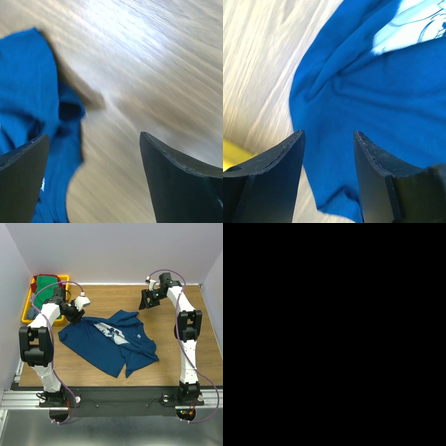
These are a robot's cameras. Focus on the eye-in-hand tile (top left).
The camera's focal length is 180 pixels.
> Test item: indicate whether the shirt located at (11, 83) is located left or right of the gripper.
left
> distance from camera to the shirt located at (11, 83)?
9.6 inches
